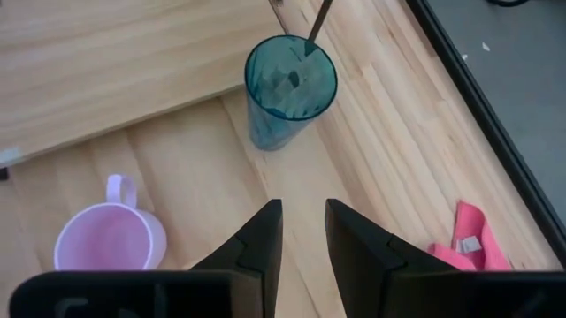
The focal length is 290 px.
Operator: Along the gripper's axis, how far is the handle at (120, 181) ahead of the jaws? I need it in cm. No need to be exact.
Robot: 18
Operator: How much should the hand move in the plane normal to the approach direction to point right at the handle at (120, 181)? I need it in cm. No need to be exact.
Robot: left 18 and down 7
